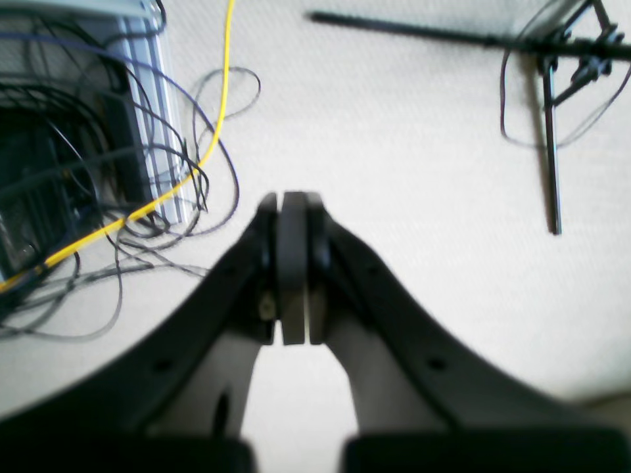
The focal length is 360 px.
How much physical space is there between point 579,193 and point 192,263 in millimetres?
583

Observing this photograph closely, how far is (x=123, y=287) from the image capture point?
54.6 cm

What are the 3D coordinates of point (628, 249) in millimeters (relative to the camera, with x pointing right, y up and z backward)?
(496, -20, -586)

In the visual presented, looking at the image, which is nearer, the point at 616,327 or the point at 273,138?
the point at 273,138

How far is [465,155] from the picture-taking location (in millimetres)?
498

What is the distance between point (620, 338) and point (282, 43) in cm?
77.1

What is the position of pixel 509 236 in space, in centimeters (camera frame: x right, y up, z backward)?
(29.6, -0.1, -56.2)

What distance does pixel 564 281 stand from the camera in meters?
0.609

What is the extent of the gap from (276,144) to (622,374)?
0.800 meters

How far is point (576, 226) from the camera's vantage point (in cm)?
56.1

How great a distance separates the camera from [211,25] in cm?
40.6

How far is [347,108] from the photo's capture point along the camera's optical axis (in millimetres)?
459

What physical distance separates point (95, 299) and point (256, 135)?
1.201ft

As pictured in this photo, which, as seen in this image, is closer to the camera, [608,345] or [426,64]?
[426,64]

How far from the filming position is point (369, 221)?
21.07 inches

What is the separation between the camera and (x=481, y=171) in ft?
1.674

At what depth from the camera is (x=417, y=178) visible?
508 mm

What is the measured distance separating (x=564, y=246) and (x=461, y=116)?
285 mm

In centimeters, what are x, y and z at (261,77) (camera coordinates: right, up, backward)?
(-6.6, 19.4, -43.6)

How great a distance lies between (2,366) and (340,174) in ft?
2.210

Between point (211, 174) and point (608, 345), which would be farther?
point (608, 345)
